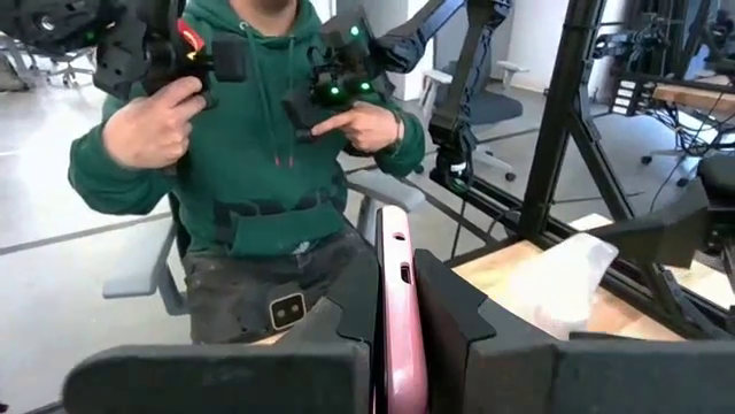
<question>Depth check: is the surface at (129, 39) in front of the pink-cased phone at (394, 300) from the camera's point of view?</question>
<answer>no</answer>
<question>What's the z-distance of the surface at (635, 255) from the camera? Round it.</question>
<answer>roughly 25 centimeters</answer>
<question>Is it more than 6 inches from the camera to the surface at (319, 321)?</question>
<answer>no</answer>
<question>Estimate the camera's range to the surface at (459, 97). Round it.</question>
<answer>roughly 75 centimeters</answer>
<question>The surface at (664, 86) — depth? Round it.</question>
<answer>roughly 213 centimeters</answer>
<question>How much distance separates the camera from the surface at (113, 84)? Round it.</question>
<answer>roughly 37 centimeters</answer>
